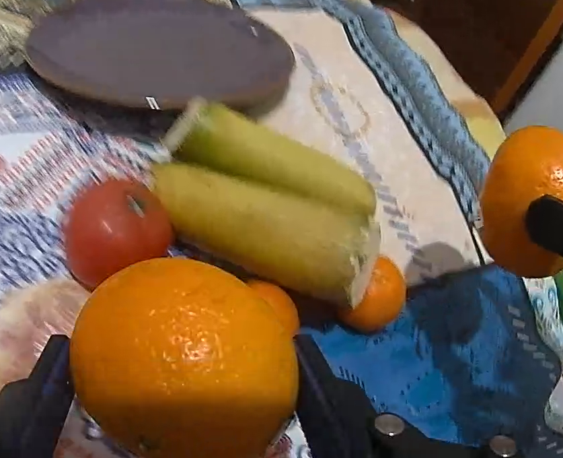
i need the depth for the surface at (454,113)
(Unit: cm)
37.0 centimetres
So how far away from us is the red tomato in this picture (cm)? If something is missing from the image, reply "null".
15.0 centimetres
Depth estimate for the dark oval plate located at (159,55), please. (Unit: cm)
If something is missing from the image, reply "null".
27.6 centimetres
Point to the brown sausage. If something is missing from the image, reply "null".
null
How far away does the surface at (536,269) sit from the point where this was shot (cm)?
15.0 centimetres
